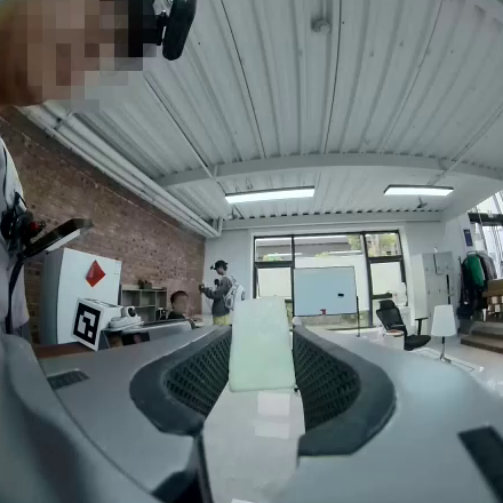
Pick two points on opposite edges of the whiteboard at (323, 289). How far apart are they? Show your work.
Real size ≈ 84.6 cm
Edges: (323, 268), (325, 314)
Apparent size = √((325 - 323)² + (314 - 268)²) = 46 px
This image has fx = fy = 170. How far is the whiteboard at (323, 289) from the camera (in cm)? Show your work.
Depth = focal length · real size / apparent size = 170 · 84.6 / 46 = 312.7 cm
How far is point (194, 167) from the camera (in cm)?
218.1
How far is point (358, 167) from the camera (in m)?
1.81
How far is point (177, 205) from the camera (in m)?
2.44
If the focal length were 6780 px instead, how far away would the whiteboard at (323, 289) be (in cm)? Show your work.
Depth = focal length · real size / apparent size = 6780 · 84.6 / 46 = 12469.3 cm
